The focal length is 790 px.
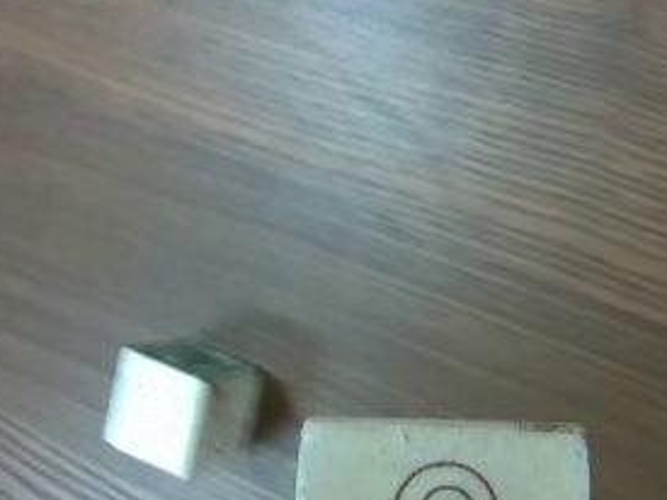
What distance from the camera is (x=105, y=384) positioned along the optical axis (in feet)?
0.928

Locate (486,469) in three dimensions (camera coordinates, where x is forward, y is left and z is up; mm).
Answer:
(79, -16, -23)

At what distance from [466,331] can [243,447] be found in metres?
0.084

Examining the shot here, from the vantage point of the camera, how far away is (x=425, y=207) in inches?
8.97

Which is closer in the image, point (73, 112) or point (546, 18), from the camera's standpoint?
point (546, 18)

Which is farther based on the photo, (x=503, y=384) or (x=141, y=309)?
(x=141, y=309)

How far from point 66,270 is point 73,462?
0.068 m

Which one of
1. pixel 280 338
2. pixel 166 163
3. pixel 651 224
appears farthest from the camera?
pixel 166 163

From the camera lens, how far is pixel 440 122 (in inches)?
8.91

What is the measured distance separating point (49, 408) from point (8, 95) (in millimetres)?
114

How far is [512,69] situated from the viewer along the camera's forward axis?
21.6cm

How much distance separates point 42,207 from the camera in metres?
0.297

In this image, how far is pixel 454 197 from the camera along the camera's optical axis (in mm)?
224

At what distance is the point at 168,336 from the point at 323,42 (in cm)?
10.8

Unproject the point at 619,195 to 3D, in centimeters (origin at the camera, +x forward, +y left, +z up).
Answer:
(20.1, -7.6, 1.5)

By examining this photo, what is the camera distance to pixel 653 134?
0.198m

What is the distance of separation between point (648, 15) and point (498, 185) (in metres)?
0.059

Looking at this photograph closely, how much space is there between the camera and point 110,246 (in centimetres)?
28.2

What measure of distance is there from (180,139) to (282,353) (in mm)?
78

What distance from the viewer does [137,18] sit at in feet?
0.911

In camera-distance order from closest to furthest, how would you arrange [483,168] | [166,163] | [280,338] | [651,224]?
[651,224], [483,168], [280,338], [166,163]

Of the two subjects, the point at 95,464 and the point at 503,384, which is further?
the point at 95,464

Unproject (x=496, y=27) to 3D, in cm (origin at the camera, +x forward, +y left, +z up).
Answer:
(21.9, -4.6, 6.2)
